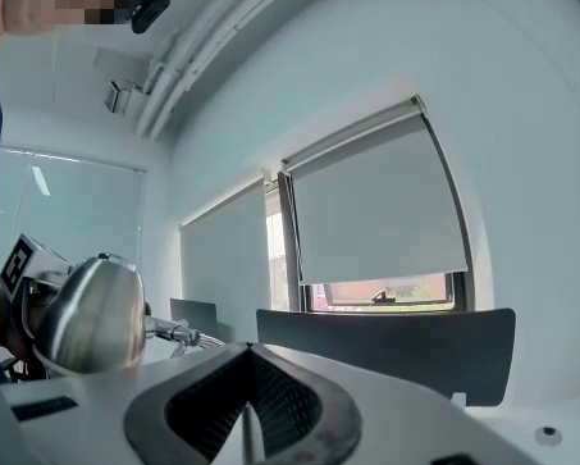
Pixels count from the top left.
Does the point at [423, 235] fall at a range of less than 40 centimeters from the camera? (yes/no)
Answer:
no
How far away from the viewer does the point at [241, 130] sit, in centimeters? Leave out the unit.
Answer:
112.7
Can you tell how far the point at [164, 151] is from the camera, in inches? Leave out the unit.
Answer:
77.4
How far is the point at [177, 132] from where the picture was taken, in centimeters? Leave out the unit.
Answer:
206.6
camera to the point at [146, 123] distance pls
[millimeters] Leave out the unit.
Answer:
1626
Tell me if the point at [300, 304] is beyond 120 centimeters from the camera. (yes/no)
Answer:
no
